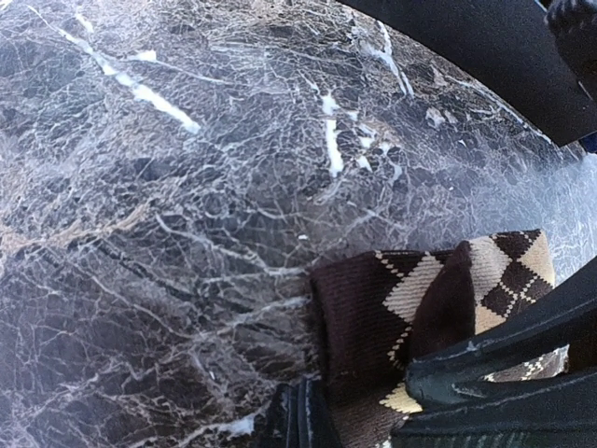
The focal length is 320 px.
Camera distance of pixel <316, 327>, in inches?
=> Around 4.2in.
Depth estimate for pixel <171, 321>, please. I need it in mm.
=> Around 90mm.
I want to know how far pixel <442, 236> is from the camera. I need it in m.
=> Around 0.136m.
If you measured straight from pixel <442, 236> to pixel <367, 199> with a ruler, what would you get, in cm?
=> Around 4.3cm.
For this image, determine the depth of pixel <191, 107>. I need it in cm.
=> Around 10.8cm.
